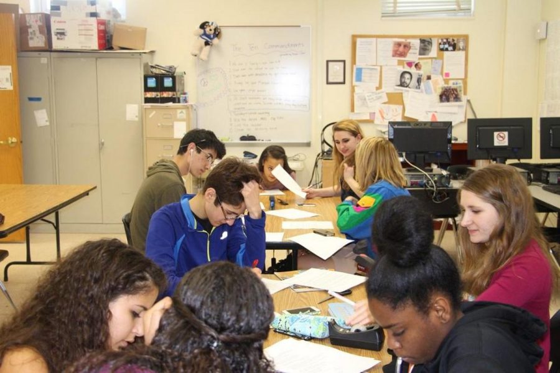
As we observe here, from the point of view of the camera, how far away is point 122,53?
5844 mm

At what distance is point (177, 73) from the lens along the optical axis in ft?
19.9

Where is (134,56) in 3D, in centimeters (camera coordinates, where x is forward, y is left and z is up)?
(587, 157, 139)

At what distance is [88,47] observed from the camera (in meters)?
5.80

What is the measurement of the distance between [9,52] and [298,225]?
3.95m

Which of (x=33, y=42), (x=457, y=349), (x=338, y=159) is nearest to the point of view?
(x=457, y=349)

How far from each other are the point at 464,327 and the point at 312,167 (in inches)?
205

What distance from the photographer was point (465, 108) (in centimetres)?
614

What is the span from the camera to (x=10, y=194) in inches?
161

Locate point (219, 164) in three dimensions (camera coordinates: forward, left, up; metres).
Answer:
(2.30, 0.25, 0.09)

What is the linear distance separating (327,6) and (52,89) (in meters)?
3.15

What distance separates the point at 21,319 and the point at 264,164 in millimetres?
3467

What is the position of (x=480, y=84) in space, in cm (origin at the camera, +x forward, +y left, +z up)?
(614, -225, 114)

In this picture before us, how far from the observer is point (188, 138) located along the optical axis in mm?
3301

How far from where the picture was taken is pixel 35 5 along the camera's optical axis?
250 inches

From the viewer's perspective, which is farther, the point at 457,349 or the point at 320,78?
the point at 320,78

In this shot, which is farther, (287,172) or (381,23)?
(381,23)

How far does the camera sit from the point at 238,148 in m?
6.29

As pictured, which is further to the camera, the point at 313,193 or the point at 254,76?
the point at 254,76

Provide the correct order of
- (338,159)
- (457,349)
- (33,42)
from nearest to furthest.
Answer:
(457,349) → (338,159) → (33,42)

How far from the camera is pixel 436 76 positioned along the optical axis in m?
6.10

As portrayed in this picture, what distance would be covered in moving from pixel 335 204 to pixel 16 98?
3.62 metres

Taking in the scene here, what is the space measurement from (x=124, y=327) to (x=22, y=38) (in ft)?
18.1
